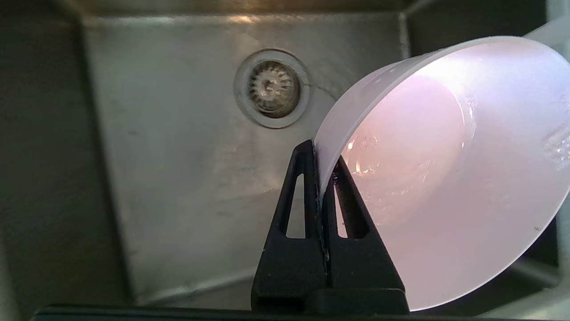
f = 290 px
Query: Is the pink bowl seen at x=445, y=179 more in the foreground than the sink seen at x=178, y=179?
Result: yes
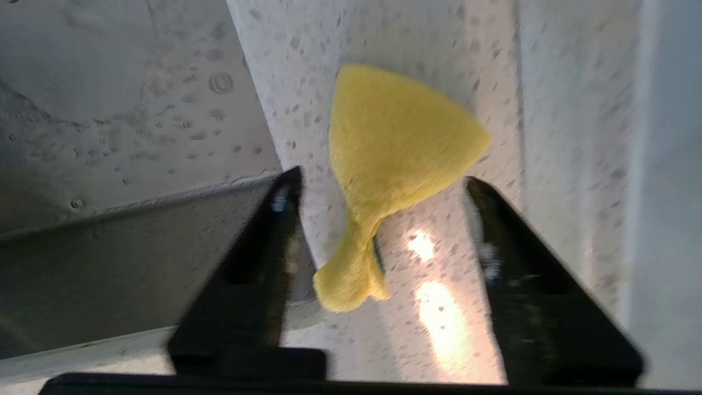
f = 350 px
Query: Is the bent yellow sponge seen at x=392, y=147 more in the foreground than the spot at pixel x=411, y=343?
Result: yes
